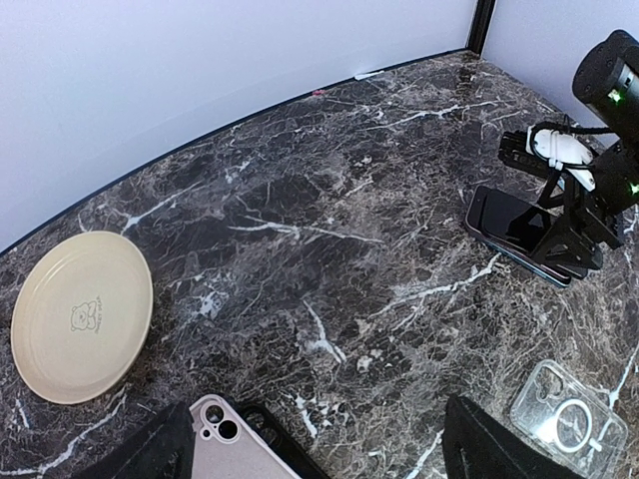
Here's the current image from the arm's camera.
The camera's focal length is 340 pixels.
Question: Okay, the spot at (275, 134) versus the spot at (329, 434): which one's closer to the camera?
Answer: the spot at (329, 434)

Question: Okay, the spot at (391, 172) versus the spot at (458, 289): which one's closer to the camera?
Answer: the spot at (458, 289)

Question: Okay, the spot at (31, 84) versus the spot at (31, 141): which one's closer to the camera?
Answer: the spot at (31, 84)

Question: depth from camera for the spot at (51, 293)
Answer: roughly 0.325 m

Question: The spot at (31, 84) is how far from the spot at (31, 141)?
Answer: roughly 0.079 m

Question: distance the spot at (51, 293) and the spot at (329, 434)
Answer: roughly 0.348 m

